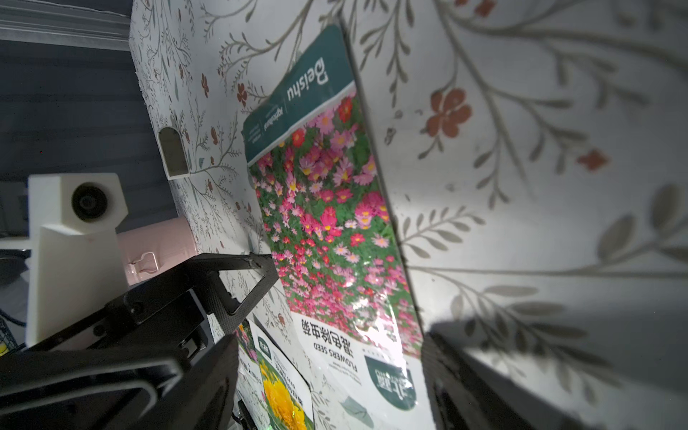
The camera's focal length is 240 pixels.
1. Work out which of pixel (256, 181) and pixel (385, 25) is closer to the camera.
pixel (385, 25)
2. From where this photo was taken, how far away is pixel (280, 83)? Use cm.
12.5
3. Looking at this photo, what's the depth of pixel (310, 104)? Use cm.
11.0
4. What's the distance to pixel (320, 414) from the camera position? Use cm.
19.8
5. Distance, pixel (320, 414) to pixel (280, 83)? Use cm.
23.1
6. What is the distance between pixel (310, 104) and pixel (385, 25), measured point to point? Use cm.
4.5
